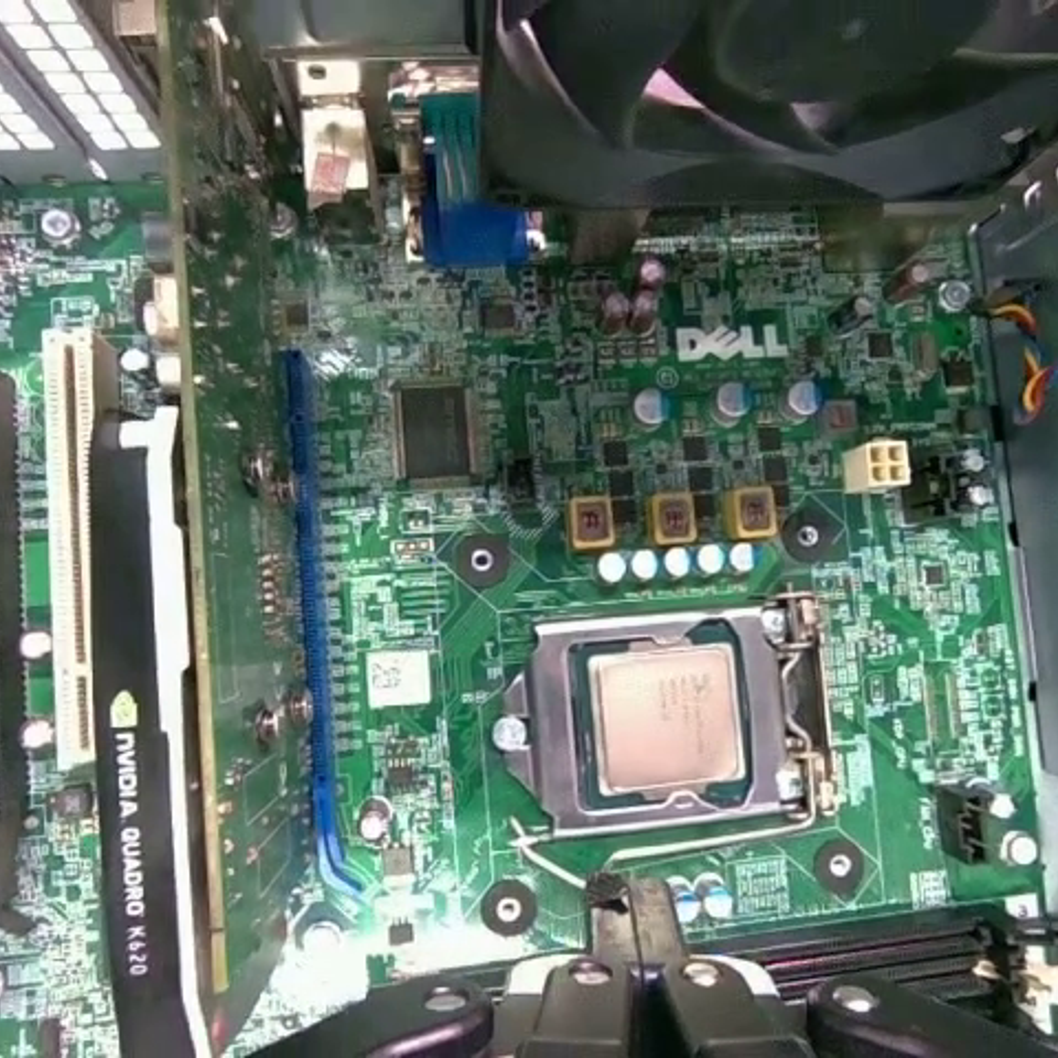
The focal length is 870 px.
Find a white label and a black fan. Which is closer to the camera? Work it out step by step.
White label: at (721, 342), depth ≈ 20.4 cm
Black fan: at (618, 100), depth ≈ 13.0 cm
Compare the depths: 13.0 < 20.4
Closer to the camera: black fan
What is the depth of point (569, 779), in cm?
18.7
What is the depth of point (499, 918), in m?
0.186
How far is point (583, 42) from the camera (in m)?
0.115
